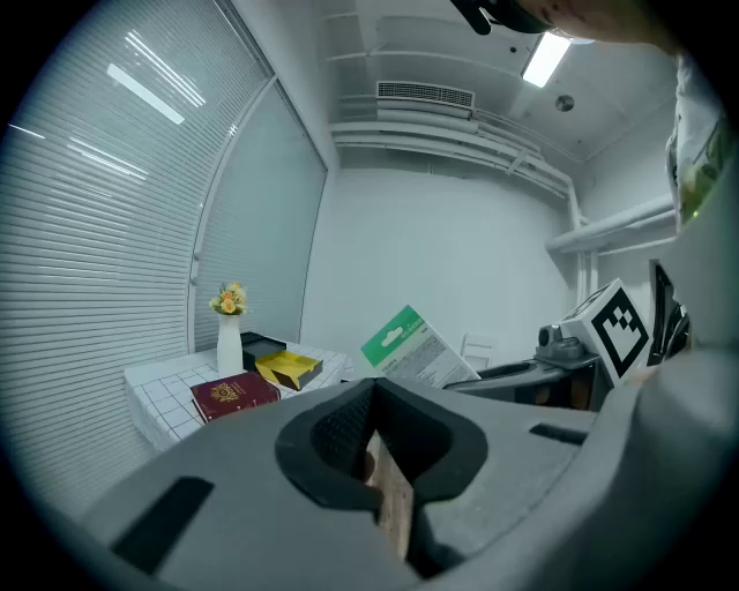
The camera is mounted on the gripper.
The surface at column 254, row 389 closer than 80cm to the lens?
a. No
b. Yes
b

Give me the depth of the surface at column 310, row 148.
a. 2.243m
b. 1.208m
b

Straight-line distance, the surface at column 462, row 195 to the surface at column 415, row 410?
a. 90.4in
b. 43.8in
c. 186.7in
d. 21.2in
a

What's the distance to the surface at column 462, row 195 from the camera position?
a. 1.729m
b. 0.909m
a

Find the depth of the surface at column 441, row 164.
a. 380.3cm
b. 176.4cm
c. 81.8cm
b

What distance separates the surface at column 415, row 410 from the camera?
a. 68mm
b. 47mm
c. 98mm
a

